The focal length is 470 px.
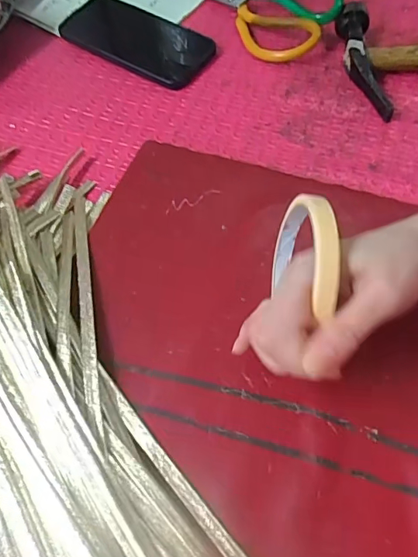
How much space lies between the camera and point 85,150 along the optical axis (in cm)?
44.2

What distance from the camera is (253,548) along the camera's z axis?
254 millimetres

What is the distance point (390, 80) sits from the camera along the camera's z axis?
453 millimetres

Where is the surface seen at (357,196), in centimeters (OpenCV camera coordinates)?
(11.9, -6.5, 37.5)

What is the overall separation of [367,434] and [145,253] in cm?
19.9

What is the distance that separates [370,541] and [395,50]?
1.373 ft

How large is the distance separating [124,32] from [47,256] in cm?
29.3

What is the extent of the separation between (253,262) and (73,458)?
17.8cm

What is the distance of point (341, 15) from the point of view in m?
0.472

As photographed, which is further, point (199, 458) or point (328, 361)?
point (199, 458)

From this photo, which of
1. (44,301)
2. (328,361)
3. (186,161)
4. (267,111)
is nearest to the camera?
(328,361)

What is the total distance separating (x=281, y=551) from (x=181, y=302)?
0.545 feet

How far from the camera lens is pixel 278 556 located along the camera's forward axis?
0.251 m

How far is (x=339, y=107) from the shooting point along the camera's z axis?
44.6cm

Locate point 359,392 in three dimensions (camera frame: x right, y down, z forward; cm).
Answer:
(9.3, 7.1, 28.7)

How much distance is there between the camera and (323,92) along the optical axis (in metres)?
0.457

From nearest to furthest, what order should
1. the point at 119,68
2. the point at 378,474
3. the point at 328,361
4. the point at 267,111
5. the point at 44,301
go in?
the point at 328,361, the point at 378,474, the point at 44,301, the point at 267,111, the point at 119,68

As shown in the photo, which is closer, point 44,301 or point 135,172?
point 44,301

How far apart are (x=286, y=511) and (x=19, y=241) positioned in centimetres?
25.4

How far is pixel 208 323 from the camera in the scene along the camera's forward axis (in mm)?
326

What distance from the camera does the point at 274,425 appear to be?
11.30 inches

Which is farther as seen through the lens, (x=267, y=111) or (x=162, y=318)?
(x=267, y=111)

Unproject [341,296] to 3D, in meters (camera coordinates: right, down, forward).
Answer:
(0.066, 0.009, 0.231)
